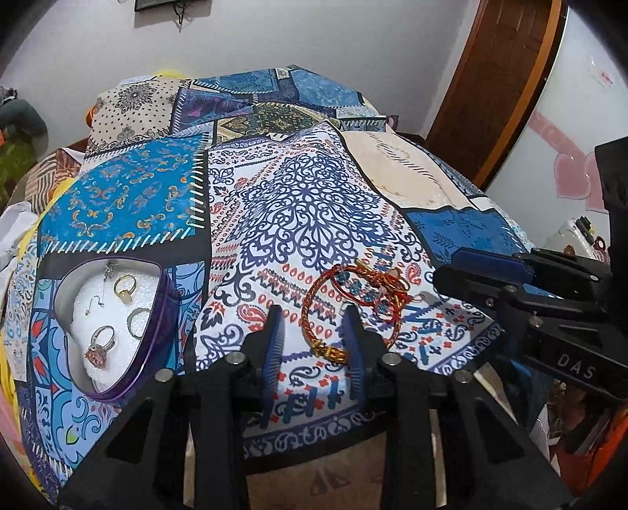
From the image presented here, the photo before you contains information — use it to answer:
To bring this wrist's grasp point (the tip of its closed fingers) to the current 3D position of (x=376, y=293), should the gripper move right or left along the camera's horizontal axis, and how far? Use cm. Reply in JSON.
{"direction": "right", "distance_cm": 3.7}

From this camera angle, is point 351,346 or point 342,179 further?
point 342,179

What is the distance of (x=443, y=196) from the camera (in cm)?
23.8

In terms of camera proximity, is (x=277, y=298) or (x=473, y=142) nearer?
(x=277, y=298)

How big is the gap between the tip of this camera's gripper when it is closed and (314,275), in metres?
0.023

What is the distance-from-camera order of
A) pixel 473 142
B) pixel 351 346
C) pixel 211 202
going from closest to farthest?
pixel 351 346
pixel 211 202
pixel 473 142

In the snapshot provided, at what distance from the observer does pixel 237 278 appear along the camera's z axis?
0.422ft

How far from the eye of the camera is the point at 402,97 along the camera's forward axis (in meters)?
1.560

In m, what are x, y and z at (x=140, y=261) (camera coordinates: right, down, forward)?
(-0.116, 0.005, 0.130)

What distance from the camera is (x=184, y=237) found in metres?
0.187

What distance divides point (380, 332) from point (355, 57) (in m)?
1.710

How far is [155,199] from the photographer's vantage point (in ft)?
0.657

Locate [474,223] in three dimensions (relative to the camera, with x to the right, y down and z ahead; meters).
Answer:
(0.170, -0.032, 0.215)

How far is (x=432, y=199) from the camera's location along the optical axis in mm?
232

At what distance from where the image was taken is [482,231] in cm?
20.2

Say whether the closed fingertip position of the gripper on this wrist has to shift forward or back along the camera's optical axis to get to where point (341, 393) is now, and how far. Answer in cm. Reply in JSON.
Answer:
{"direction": "back", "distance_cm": 3.7}

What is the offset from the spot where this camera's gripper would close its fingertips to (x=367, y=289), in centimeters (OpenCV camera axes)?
(3.1, -1.3, 1.0)

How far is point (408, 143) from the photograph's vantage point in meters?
0.360

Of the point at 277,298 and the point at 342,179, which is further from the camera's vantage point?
the point at 342,179

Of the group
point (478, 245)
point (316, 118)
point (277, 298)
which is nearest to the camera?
point (277, 298)

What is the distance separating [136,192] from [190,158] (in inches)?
3.10

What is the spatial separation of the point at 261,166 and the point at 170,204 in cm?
10.6

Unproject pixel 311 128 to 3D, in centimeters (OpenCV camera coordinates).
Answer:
(-0.4, -15.2, 26.8)

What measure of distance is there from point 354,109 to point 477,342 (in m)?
0.642

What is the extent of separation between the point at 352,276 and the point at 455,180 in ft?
0.937

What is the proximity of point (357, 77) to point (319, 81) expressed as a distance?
102.4cm

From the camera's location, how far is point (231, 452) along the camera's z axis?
0.040 m
